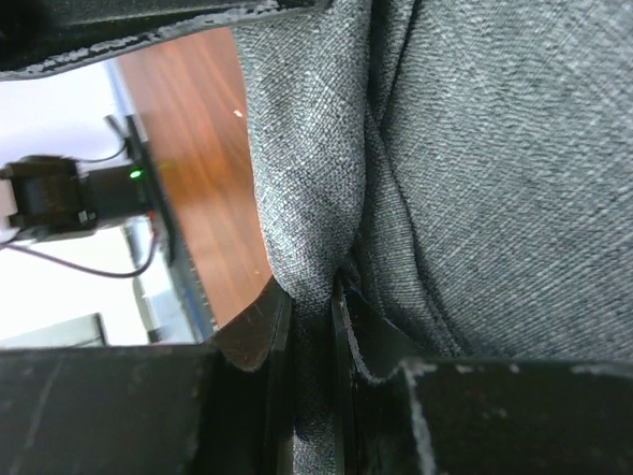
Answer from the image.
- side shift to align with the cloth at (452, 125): 3 cm to the right.
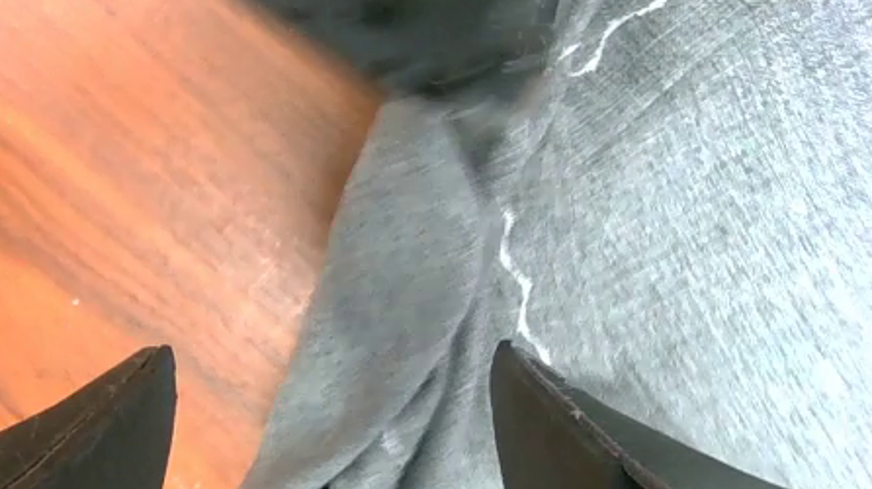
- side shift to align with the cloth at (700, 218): 11 cm to the right.
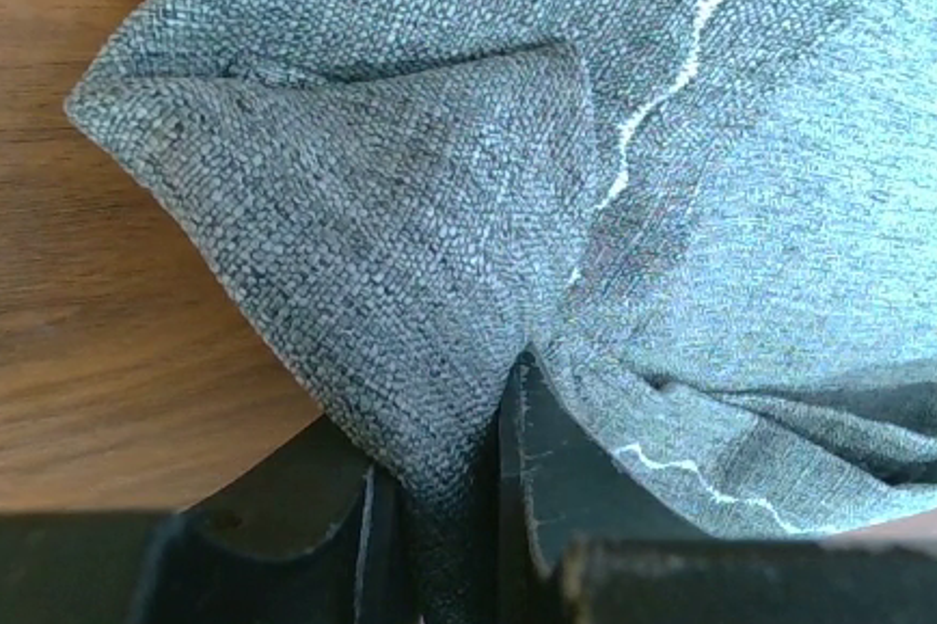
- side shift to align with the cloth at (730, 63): 5 cm to the right.
